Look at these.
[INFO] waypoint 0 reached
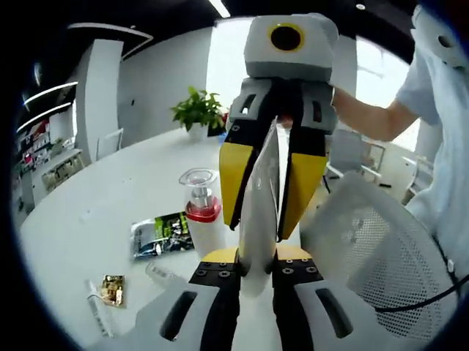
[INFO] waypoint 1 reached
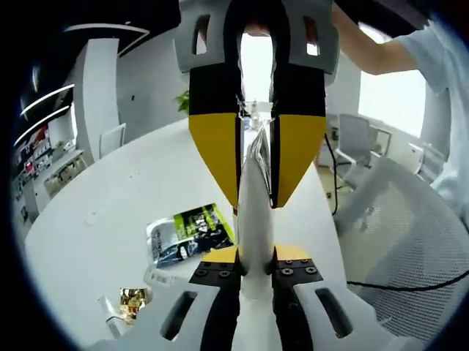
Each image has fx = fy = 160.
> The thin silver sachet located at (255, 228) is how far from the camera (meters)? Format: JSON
{"result_m": 0.070}
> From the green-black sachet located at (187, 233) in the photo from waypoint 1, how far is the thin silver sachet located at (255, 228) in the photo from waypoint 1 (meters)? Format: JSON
{"result_m": 0.223}
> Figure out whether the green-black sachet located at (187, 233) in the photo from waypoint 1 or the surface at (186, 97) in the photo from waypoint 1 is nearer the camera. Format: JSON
{"result": "green-black sachet located at (187, 233) in the photo from waypoint 1"}
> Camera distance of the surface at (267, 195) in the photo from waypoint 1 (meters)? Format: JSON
{"result_m": 0.072}
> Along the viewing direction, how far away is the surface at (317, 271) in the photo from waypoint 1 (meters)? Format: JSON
{"result_m": 0.065}
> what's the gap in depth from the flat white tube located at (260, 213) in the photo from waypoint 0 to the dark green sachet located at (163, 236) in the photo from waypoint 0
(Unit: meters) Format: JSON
{"result_m": 0.192}
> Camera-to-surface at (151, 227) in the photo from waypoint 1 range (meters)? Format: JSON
{"result_m": 0.253}
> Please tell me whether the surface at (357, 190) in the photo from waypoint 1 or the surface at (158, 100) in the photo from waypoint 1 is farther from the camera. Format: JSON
{"result": "surface at (158, 100) in the photo from waypoint 1"}
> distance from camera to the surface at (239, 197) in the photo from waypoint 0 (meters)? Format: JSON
{"result_m": 0.082}
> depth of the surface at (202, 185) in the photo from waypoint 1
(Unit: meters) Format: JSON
{"result_m": 0.386}
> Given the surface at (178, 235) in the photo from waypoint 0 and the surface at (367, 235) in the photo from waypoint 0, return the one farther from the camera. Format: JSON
{"result": "surface at (178, 235) in the photo from waypoint 0"}
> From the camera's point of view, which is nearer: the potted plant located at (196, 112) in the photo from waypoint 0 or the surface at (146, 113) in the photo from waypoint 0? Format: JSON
{"result": "potted plant located at (196, 112) in the photo from waypoint 0"}
